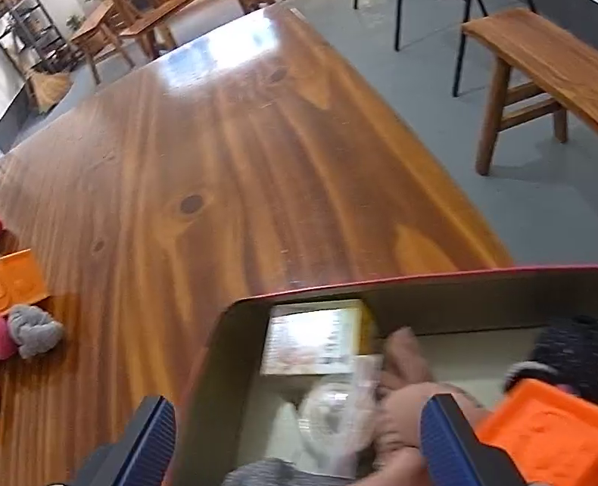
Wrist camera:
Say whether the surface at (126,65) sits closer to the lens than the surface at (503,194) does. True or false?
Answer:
False.
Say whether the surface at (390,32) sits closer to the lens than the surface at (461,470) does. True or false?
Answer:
False.
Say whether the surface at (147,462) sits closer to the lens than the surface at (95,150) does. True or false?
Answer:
True.
